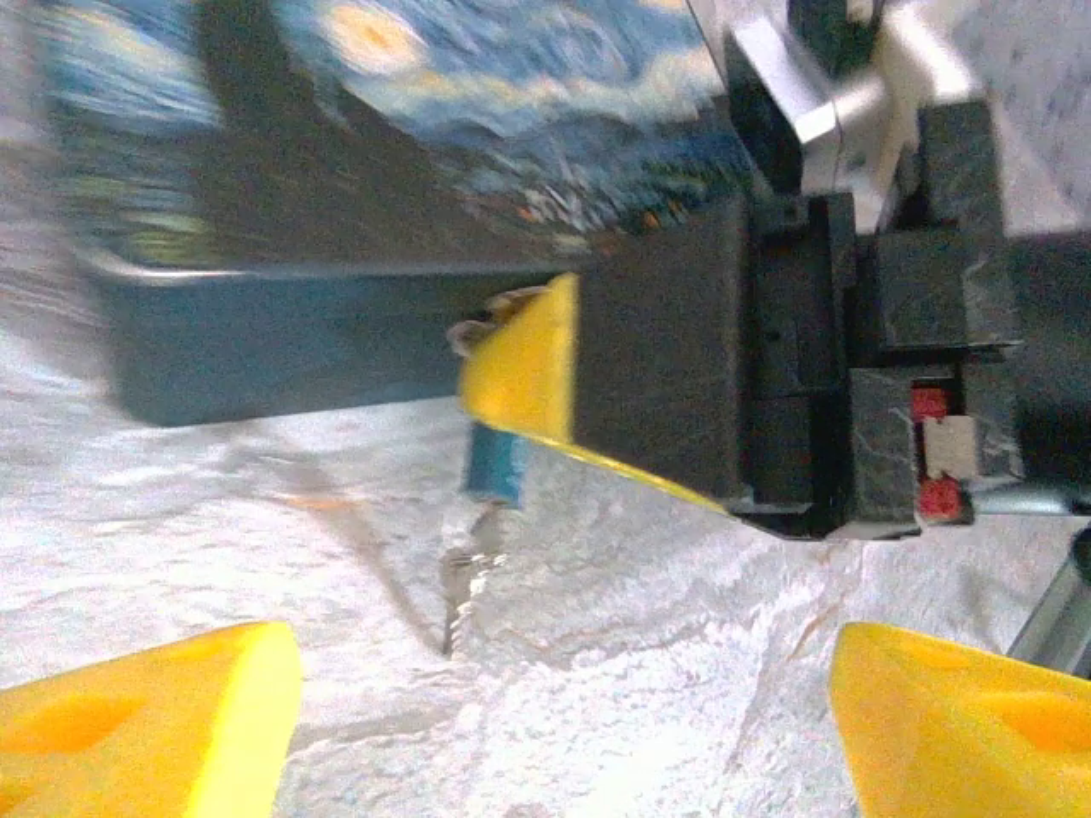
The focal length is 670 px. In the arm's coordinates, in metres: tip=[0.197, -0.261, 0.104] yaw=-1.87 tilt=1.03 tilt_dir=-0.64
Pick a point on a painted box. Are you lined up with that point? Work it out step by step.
Painted box: at (273, 333)
Where the gripper would land if lowered vertically: (378, 699)
Error right in the image ≈ -0.044 m
Error up in the image ≈ 0.061 m
Image right, in the arm's axes = (cos(yaw), sin(yaw)) = (cos(-1.87), sin(-1.87)) = (-0.295, -0.956)
Image up, in the arm's axes = (-sin(yaw), cos(yaw)) = (0.956, -0.295)
Move = error right × image right + error up × image up = -0.044 × (-0.295, -0.956) + 0.061 × (0.956, -0.295) = (0.071, 0.024) m
Goal = tip + move = (0.197, -0.261) + (0.071, 0.024) = (0.268, -0.237) m
Length of the move = √(0.071² + 0.024²) = 0.075 m
Lined up (within 0.02 m)? 0.075 ≥ 0.02, so no
